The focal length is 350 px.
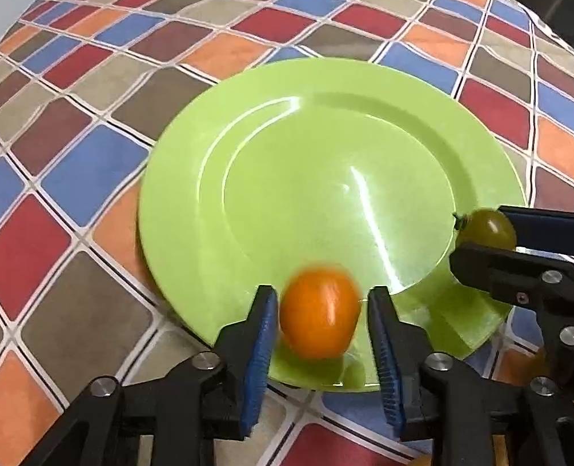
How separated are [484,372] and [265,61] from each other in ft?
0.887

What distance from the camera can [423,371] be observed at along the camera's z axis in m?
0.076

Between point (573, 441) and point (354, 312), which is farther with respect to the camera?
point (354, 312)

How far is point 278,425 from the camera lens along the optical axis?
0.138 meters

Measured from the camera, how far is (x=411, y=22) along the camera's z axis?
323 millimetres

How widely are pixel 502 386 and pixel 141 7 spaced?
1.608ft

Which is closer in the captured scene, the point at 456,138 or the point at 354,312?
the point at 354,312

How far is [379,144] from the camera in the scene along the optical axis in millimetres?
213

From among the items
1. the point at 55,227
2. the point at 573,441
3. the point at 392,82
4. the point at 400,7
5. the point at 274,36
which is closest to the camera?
the point at 573,441

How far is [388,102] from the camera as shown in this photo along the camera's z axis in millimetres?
224

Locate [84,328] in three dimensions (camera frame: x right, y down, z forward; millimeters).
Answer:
(-107, 51, 158)

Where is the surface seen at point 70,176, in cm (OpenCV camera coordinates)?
(-15.2, -3.6, 20.9)

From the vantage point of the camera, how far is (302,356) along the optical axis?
0.370 ft

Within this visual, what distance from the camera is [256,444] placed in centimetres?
13.4

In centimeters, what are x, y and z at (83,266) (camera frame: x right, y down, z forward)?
(-11.6, 2.1, 17.6)

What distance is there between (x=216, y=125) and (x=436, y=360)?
0.181 meters

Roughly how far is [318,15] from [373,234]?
0.890ft

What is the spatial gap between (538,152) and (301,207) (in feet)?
0.655

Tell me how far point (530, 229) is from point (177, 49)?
0.314 m

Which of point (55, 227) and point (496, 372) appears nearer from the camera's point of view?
point (496, 372)

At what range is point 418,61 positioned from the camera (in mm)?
277

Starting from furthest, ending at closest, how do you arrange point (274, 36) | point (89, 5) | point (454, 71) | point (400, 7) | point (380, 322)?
point (89, 5), point (400, 7), point (274, 36), point (454, 71), point (380, 322)

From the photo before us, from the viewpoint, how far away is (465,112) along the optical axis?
0.212m
